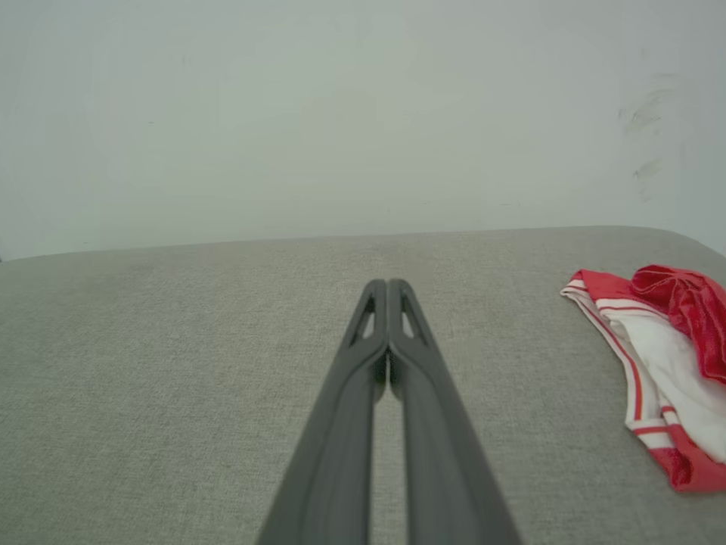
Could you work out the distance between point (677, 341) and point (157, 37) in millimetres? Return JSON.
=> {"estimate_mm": 797}
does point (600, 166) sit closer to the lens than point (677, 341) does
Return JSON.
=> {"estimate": false}
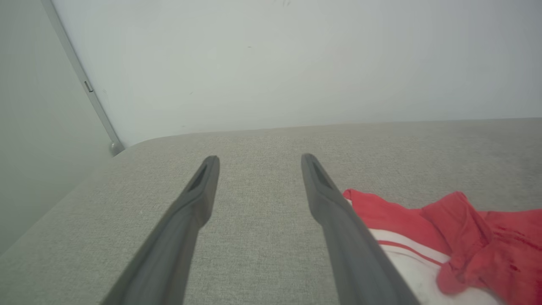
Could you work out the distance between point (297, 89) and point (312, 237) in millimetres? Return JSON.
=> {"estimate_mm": 488}
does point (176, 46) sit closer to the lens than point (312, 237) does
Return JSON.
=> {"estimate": false}
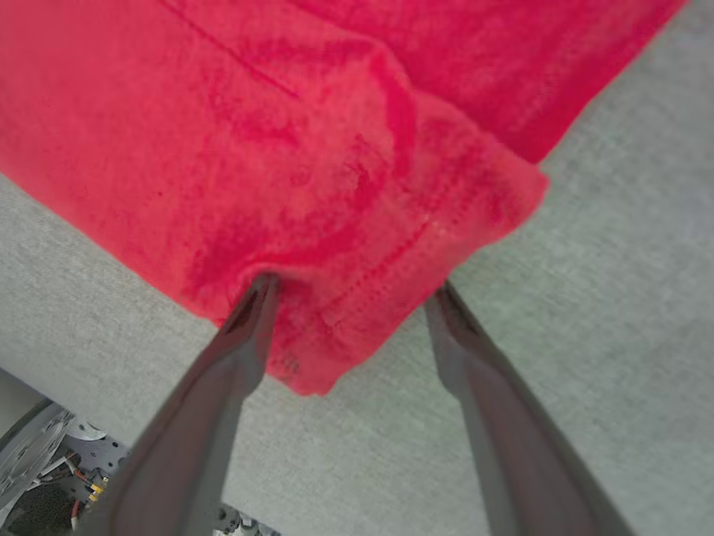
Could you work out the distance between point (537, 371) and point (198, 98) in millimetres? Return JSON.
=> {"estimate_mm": 121}
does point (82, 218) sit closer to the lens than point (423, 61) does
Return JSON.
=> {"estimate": false}
